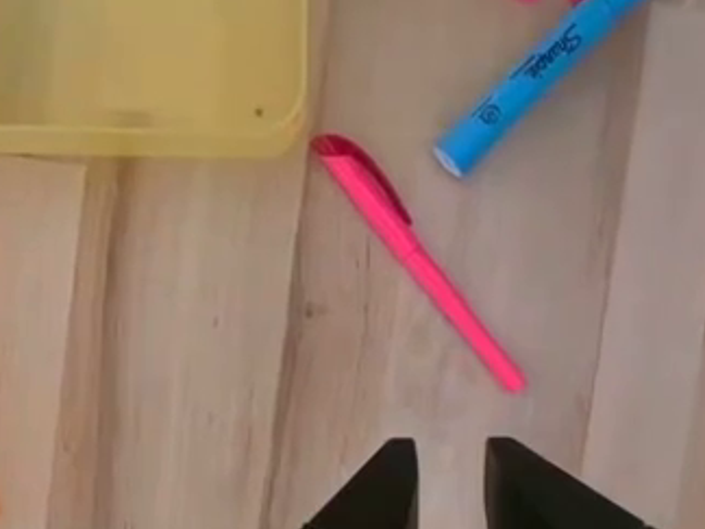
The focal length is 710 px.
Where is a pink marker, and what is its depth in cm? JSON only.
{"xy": [418, 271], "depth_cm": 30.3}
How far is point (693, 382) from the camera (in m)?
0.316
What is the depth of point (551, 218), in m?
0.310
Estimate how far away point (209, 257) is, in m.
0.305
